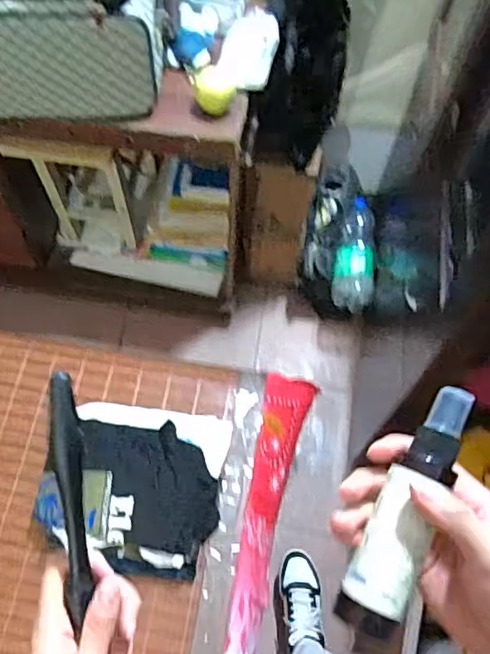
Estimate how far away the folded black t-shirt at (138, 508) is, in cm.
100.1
